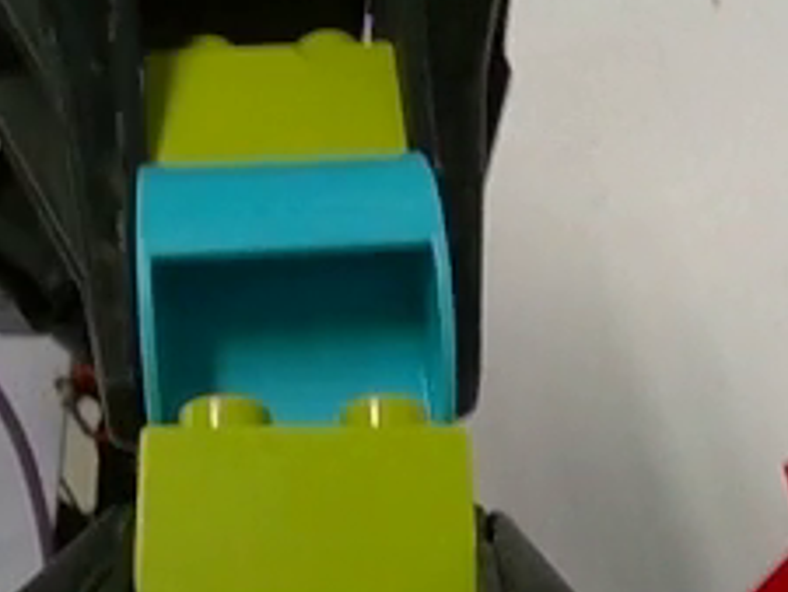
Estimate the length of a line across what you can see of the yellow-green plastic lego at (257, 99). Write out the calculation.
Actual span ~ 3.1 cm
Edges: (147, 105), (398, 92)
Span in the image = sqrt((398 - 147)**2 + (105 - 92)**2) = 251 px
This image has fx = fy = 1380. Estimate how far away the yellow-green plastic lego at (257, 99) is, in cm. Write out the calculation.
Distance = focal length * actual span / span in the image = 1380 * 3.1 / 251 = 17.0 cm
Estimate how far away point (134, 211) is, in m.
0.158
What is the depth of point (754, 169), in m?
0.511
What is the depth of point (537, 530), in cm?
48.2
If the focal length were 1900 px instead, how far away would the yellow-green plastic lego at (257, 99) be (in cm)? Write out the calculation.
Distance = focal length * actual span / span in the image = 1900 * 3.1 / 251 = 23.5 cm
